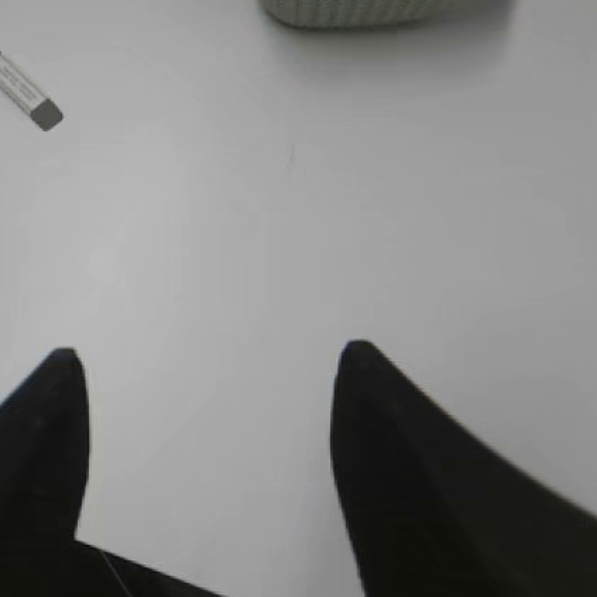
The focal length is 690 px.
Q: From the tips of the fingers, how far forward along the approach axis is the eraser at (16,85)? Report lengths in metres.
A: around 0.322 m
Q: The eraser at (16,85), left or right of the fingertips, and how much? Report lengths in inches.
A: left 4.4 in
